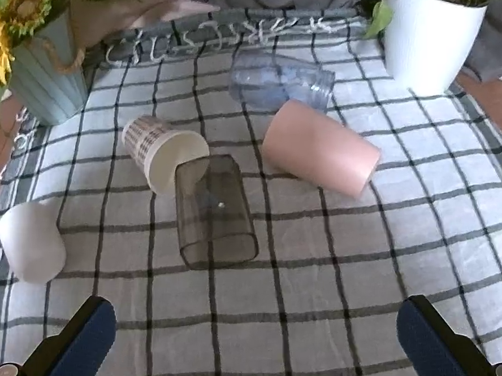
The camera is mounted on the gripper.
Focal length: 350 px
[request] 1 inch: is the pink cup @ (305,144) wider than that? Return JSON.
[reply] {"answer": true}
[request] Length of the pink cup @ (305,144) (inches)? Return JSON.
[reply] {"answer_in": 4.3}
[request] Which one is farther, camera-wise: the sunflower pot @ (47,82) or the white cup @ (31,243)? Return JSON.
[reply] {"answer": "sunflower pot"}
